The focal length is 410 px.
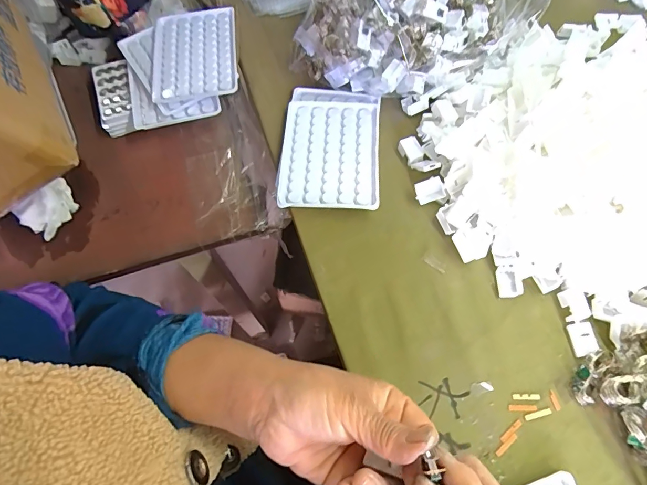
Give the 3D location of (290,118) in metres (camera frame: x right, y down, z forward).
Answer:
(-0.033, -0.126, 0.426)

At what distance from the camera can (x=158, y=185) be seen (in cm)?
46.4

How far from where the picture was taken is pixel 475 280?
0.362m

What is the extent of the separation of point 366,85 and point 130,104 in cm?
26.5

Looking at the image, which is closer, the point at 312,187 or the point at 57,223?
the point at 312,187

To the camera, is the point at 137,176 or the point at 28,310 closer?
the point at 28,310

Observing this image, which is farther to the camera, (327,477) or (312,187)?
(312,187)

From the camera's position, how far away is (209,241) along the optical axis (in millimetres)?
437

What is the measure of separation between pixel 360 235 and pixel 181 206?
0.653ft

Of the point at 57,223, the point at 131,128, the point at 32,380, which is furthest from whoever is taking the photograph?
the point at 131,128

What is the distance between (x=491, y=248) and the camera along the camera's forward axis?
362 millimetres

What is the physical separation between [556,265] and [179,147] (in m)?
0.411

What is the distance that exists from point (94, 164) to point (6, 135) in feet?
0.465

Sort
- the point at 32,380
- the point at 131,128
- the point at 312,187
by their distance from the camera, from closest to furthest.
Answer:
the point at 32,380 < the point at 312,187 < the point at 131,128

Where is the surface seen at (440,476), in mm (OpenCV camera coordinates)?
(61, 122, 213)

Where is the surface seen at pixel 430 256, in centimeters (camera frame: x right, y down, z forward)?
(9.9, 1.3, 37.3)

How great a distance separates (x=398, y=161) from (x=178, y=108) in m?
0.246

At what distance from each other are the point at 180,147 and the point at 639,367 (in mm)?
486

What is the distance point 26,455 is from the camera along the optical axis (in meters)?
0.216

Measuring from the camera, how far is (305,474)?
270 millimetres

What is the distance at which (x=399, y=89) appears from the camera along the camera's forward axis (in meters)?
0.408

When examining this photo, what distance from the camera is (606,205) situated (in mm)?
348

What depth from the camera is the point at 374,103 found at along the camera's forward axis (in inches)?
16.98
